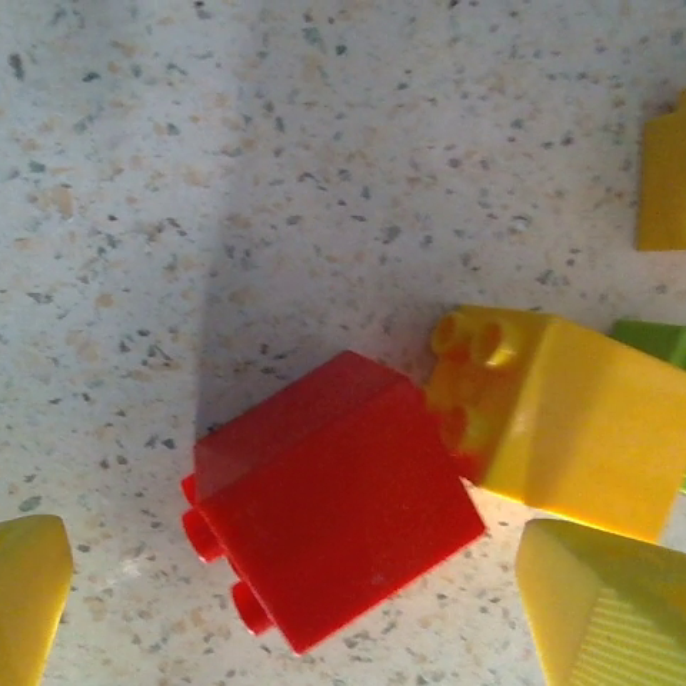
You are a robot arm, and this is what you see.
Seen from the wrist camera, the red lego at pixel column 330, row 496 is offset from the fingertips by 0.6 cm to the right.
Seen from the hand camera, aiming at the red lego at pixel column 330, row 496 calls for a shift up.
